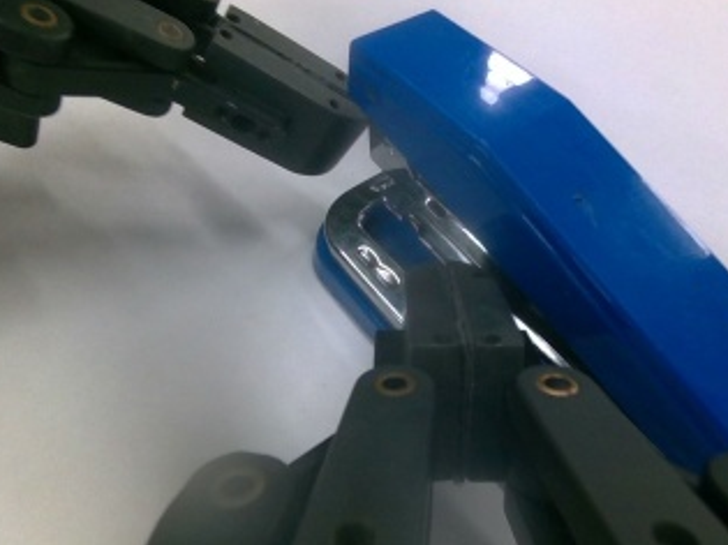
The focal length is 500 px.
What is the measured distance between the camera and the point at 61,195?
165 millimetres

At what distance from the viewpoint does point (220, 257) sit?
0.145 metres

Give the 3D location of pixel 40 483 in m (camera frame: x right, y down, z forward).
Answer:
(-0.068, 0.045, 0.111)

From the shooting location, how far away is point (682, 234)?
7.8cm

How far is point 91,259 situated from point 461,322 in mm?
118

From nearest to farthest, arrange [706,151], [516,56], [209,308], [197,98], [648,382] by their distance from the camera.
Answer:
[648,382] → [197,98] → [209,308] → [706,151] → [516,56]

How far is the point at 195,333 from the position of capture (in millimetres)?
130

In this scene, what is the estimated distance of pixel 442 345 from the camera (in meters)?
0.071

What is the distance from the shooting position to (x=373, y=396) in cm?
6.5

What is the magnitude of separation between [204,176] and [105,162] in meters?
0.036

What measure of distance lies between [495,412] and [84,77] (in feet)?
0.312

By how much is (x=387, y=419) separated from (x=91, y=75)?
0.086m

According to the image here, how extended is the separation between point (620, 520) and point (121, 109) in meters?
0.204

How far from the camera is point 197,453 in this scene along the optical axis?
0.112 meters

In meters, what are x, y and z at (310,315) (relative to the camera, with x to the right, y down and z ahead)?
(-0.013, 0.011, 0.131)

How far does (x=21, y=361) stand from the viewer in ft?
0.426

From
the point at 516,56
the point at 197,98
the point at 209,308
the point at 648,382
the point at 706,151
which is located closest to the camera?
the point at 648,382

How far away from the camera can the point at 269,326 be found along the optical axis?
0.130m

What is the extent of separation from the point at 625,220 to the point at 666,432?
0.108 ft

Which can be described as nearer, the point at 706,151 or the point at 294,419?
the point at 294,419

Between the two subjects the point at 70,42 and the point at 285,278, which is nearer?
the point at 70,42

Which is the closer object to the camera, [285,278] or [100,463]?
[100,463]

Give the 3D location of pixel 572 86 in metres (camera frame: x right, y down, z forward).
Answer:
(0.078, -0.069, 0.181)
